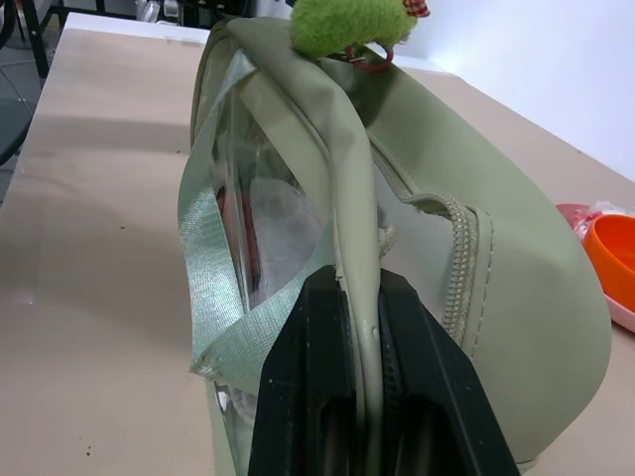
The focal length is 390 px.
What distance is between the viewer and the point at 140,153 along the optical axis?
0.361 metres

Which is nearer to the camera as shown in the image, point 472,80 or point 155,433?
point 155,433

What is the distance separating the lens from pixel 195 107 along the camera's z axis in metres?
0.228

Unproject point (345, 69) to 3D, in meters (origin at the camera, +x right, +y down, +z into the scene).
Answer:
(0.013, -0.065, 0.150)

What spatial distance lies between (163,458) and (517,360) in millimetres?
149

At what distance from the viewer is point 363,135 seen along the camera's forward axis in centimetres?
11.1

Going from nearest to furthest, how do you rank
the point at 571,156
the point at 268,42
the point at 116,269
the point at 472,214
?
the point at 472,214, the point at 268,42, the point at 116,269, the point at 571,156

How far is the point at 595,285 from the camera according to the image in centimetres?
9.8

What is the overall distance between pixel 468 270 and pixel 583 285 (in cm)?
3.0

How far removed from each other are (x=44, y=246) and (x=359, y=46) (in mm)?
232

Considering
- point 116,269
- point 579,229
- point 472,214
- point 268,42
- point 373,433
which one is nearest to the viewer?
point 373,433

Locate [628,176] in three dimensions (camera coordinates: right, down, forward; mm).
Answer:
(473, -93, 579)

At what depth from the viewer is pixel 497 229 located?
0.310ft

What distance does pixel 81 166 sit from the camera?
0.329 meters

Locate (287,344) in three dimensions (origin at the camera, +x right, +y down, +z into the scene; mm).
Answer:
(-4, 18, 67)

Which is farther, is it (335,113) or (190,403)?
(190,403)

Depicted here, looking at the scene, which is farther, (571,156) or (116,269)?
(571,156)

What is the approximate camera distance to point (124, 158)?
1.149 feet

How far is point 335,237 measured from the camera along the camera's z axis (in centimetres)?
8.8

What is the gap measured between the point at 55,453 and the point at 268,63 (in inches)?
7.03

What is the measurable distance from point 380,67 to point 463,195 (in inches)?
2.59

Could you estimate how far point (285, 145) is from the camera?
138 millimetres

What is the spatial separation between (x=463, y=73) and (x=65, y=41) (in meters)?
0.732
